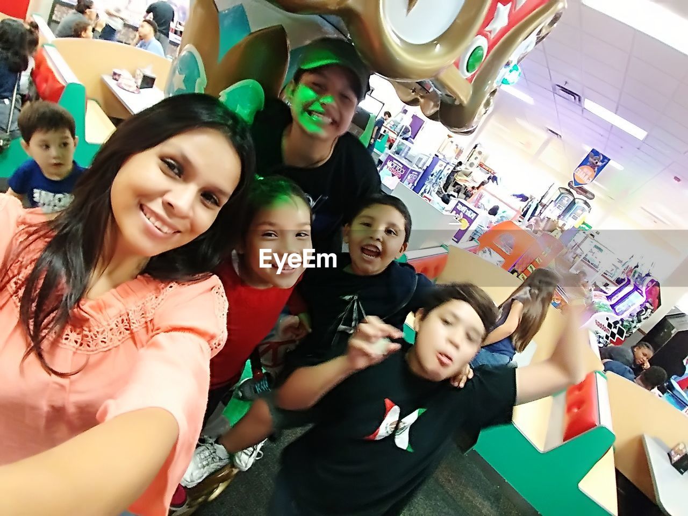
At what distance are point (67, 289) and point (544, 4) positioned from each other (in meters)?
0.58

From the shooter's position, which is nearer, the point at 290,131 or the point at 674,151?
the point at 290,131

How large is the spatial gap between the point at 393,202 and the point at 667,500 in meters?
1.42

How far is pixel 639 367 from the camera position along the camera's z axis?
209 centimetres

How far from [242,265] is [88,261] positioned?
155 mm

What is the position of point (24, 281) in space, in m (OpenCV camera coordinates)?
(-0.31, 0.02, 0.42)

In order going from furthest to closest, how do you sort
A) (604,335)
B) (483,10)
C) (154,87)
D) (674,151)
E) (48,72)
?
(674,151) > (154,87) > (48,72) > (604,335) > (483,10)

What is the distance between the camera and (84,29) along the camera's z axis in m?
2.56

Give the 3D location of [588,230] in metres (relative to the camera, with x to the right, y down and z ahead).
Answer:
(0.30, -0.03, 0.54)

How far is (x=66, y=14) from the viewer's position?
10.1 ft

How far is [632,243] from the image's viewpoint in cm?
74

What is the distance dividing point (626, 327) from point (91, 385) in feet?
3.21

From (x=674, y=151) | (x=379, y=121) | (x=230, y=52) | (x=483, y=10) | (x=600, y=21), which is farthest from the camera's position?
(x=674, y=151)

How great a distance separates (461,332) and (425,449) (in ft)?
0.56

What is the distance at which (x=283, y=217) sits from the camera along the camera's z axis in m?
0.47

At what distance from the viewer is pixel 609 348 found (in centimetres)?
73

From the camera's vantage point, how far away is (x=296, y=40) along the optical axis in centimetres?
47

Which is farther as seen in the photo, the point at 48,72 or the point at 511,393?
the point at 48,72

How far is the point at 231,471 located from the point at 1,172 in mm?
1473

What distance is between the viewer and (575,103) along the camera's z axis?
3.43 meters

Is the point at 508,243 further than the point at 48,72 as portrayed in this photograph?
No

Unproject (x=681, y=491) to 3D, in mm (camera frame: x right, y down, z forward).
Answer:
(1017, 704, 1315)

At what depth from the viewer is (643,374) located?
6.23 ft
